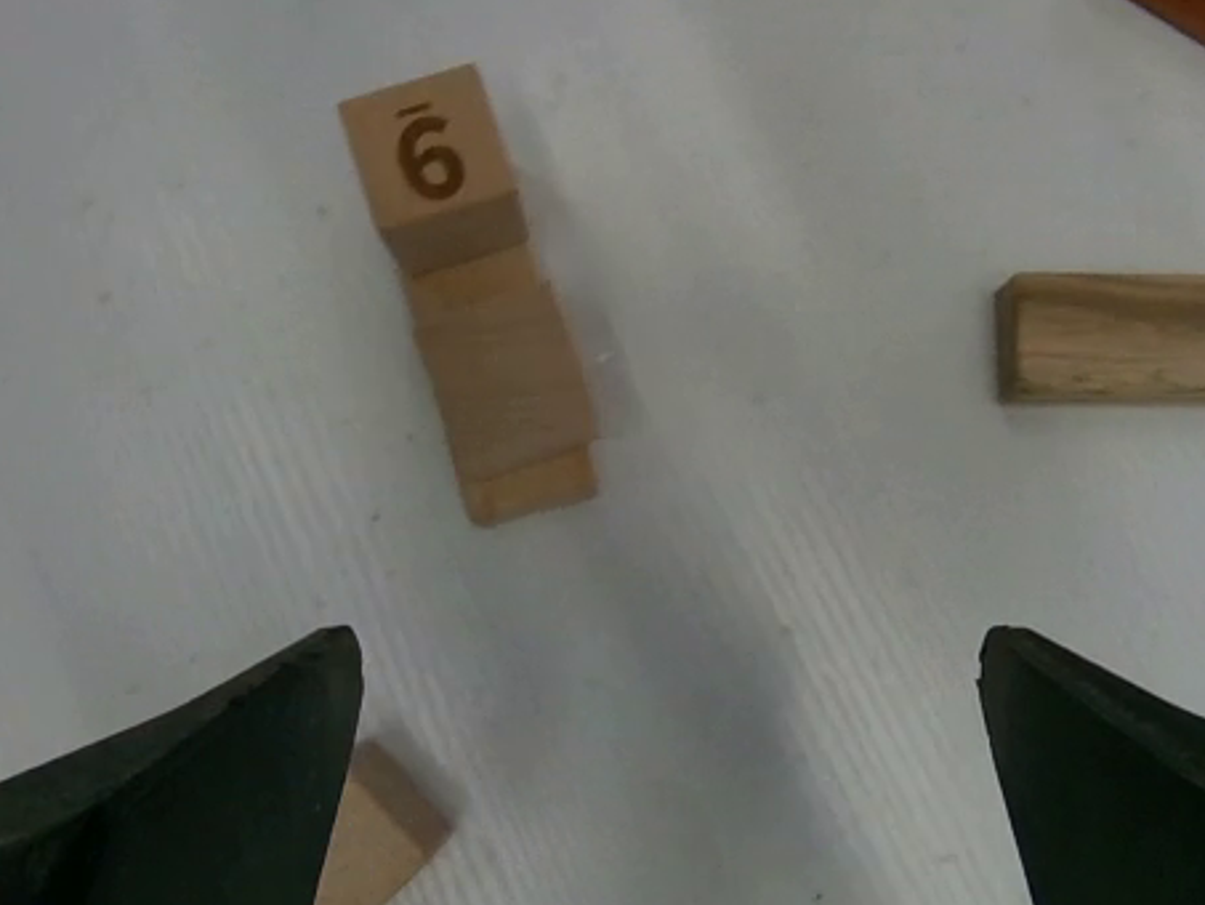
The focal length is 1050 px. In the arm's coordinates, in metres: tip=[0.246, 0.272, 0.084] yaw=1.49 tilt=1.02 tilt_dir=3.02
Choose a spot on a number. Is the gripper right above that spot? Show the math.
Number: pixel (434, 169)
Spot straight below the gripper: (659, 632)
Error right in the picture: about -0.048 m
Error up in the picture: about 0.093 m
Picture right, in the arm's axes = (cos(yaw), sin(yaw)) = (cos(1.49), sin(1.49)) = (0.081, 0.997)
Picture up, in the arm's axes = (-sin(yaw), cos(yaw)) = (-0.997, 0.081)
Move = error right * picture right + error up * picture up = -0.048 * (0.081, 0.997) + 0.093 * (-0.997, 0.081) = (-0.097, -0.040) m
Target = tip + move = (0.246, 0.272) + (-0.097, -0.040) = (0.149, 0.232) m
Distance to move = sqrt((-0.097)^2 + (-0.040)^2) = 0.105 m
Lined up (within 0.02 m)? 0.105 >= 0.02, so no
